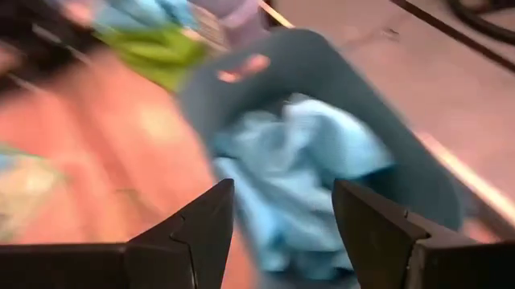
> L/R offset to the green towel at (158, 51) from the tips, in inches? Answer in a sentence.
I'd say 7.6 inches left.
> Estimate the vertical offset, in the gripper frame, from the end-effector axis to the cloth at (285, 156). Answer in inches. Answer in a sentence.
The gripper should go 1.6 inches down.
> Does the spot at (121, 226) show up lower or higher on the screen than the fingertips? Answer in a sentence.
The spot at (121, 226) is lower in the picture.
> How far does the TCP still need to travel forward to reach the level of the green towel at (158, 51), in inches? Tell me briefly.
15.0 inches in the pointing direction.
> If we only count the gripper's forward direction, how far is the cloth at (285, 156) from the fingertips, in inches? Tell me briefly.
Close to 5.1 inches.
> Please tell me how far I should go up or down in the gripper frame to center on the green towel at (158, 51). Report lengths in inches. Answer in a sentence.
Shift 1.9 inches up to line up.
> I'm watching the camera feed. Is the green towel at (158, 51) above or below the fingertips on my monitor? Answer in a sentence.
The green towel at (158, 51) appears above the fingertips in the 2D image.
